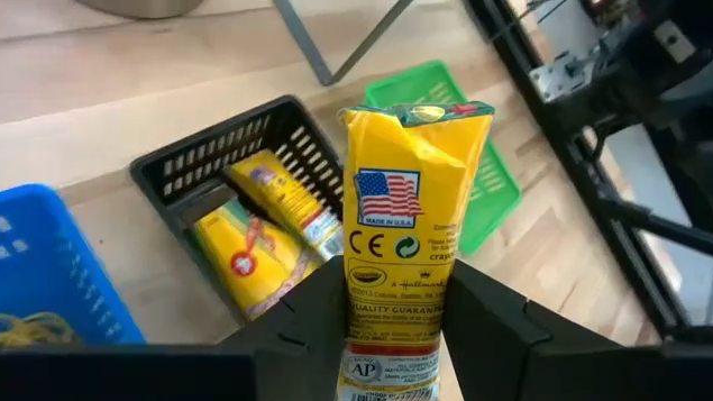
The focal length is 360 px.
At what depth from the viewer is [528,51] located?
0.543 m

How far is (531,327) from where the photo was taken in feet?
0.207

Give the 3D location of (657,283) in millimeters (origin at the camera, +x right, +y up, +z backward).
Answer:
(456, -126, -539)

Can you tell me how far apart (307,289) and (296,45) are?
295 millimetres

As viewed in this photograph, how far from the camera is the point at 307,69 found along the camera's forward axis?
1.063 feet

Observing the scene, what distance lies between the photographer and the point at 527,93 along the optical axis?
20.44 inches

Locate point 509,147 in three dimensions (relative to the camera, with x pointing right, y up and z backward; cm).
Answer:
(19.5, 6.7, -46.1)

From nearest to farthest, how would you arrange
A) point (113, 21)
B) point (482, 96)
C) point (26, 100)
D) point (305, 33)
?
point (26, 100) < point (113, 21) < point (305, 33) < point (482, 96)

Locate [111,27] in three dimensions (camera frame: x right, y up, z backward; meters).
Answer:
(-0.164, 0.116, -0.244)

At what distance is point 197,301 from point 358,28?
30.3 centimetres

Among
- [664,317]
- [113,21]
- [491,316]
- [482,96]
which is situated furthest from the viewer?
[664,317]

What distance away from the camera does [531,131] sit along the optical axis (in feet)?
1.658

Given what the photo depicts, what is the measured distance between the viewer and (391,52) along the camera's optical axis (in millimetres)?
394

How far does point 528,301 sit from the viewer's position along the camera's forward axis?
0.074 m

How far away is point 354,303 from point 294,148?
0.610ft

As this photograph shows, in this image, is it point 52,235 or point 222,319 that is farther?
point 222,319

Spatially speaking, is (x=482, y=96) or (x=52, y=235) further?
(x=482, y=96)

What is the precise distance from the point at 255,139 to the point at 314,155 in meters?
0.042

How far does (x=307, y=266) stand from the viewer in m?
0.235

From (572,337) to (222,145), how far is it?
0.210m

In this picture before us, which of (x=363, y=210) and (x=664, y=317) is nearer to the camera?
(x=363, y=210)

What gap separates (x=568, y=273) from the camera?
44.5cm

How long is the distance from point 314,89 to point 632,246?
1.698 ft
